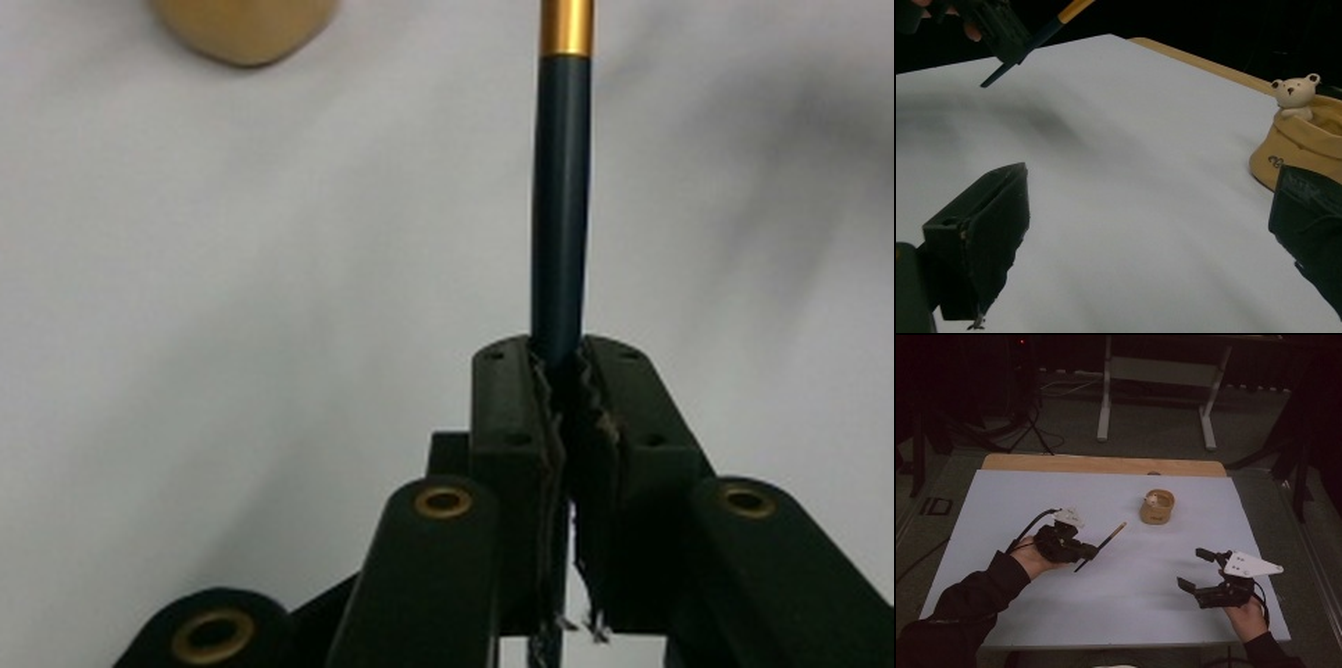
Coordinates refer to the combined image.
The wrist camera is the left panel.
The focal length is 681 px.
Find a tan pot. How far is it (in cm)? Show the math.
Pixel: (242, 29)
Endpoints: (170, 34), (320, 34)
Apparent span = 320 - 170 = 150 px
Actual span ≈ 5.9 cm
Depth = focal length * actual span / apparent span = 681 * 5.9 / 150 = 26.8 cm
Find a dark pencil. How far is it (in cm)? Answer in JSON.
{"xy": [557, 172], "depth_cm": 8.5}
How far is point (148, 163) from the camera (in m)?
0.25
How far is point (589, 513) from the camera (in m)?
0.08
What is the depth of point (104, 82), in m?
0.26
